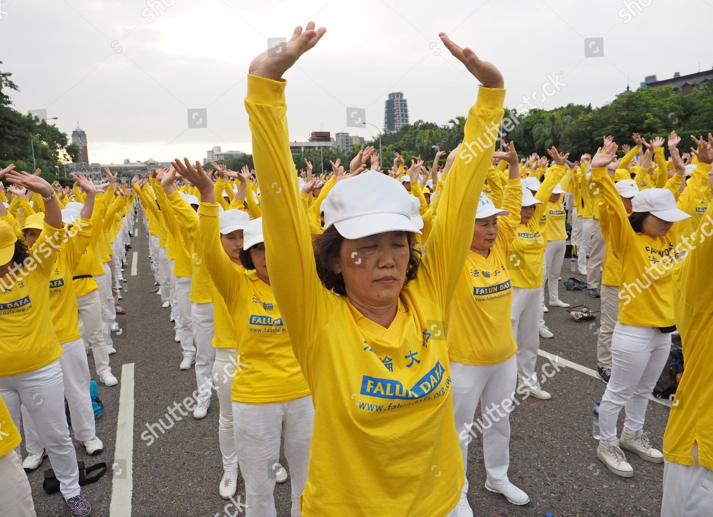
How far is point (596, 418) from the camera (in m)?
4.402
